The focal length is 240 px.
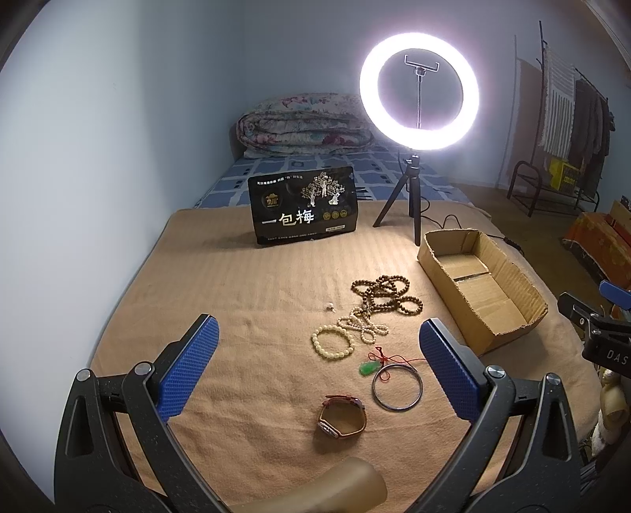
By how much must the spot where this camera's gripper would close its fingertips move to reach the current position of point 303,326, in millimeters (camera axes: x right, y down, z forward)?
(-19, 84, 229)

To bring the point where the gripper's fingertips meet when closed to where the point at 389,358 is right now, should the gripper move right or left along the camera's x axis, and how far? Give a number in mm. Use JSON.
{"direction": "right", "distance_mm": 103}

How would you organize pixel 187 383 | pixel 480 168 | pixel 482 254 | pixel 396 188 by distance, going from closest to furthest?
1. pixel 187 383
2. pixel 482 254
3. pixel 396 188
4. pixel 480 168

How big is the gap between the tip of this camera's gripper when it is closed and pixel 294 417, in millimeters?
208

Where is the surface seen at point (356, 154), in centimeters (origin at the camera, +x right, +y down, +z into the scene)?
(21.2, -49.9, 120.8)

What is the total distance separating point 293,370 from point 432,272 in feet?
0.96

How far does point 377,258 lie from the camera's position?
490 mm

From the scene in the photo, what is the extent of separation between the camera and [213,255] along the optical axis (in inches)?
19.65

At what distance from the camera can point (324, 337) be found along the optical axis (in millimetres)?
343

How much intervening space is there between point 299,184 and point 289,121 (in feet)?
2.50

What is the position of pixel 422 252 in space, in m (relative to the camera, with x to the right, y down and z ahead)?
(0.207, 0.007, 0.441)

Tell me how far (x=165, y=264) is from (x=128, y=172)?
9.29 inches

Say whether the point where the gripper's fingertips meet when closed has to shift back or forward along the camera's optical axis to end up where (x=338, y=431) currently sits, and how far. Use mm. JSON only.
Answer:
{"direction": "forward", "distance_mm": 88}

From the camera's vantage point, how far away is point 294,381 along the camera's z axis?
11.26 inches

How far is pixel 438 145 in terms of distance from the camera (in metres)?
0.45

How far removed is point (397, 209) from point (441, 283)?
13.09 inches

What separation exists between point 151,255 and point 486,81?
7.772 feet

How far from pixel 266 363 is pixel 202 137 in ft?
2.75

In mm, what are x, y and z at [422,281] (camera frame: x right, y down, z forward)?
(202, 62, 427)

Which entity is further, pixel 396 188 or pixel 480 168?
pixel 480 168

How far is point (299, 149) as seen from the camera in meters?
1.17

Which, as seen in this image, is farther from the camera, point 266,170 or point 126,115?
point 266,170

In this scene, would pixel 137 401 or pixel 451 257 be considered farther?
pixel 451 257

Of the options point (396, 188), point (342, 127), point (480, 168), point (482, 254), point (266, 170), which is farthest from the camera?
point (480, 168)

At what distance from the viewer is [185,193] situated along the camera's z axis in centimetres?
70.5

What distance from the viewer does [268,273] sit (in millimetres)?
459

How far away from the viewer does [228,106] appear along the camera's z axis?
1008 mm
